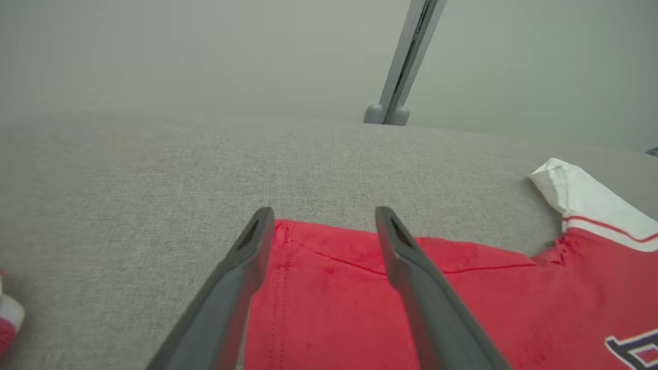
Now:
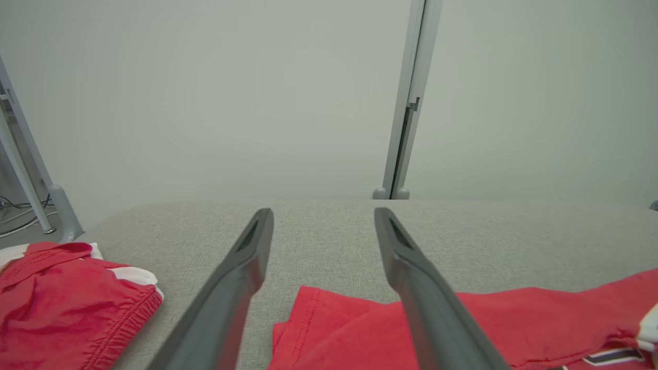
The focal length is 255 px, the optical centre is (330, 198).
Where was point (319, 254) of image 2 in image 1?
[307, 220]
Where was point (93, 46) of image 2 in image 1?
out of view
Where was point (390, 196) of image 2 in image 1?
[386, 114]
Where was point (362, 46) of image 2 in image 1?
out of view
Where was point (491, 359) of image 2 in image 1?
on the gripper
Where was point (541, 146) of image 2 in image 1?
[571, 71]
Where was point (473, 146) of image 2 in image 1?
[498, 60]
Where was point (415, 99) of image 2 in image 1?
out of view
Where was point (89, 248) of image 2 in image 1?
out of view
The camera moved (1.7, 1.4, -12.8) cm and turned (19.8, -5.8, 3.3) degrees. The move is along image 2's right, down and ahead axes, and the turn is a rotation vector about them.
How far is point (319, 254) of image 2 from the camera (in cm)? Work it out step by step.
Match in image 1: (307, 220)
Lens distortion: small
Corrected for the turn = (307, 220) rotated by (-19.8, 5.8, -3.3) degrees = (336, 316)
Disparity in y = 316 − 254 = 62 px
Pixels from centre = 316 − 198 = 118 px
Depth = (focal length × move down − pixels from centre × move ahead) / disparity = (255 × 1.4 − 118 × (-12.8)) / 62 = (357 − (-1510.4)) / 62 = 1867.4 / 62 = 30.1 cm
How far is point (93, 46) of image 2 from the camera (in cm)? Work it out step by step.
Match in image 1: out of view, so can't triangulate
Estimated depth ≈ 55.6 cm
